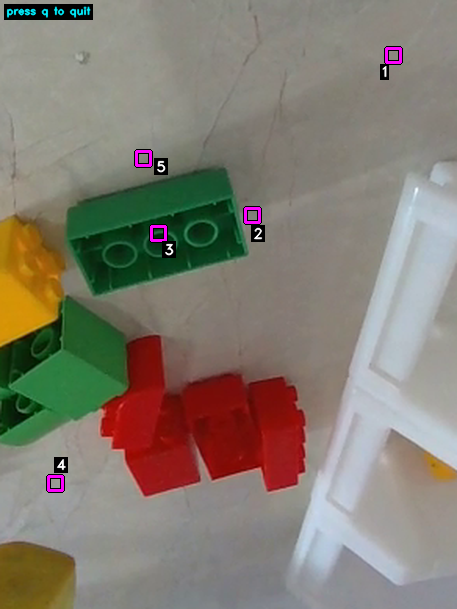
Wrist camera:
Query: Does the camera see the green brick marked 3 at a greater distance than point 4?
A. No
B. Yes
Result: A. No
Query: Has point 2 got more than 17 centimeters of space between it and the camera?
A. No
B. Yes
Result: B. Yes
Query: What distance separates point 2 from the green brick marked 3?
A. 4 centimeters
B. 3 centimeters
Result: A. 4 centimeters
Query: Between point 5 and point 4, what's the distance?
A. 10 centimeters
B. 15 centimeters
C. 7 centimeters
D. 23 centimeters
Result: D. 23 centimeters
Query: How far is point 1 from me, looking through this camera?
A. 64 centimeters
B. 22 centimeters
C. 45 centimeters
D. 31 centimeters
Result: B. 22 centimeters
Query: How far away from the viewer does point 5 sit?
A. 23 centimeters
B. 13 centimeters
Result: A. 23 centimeters
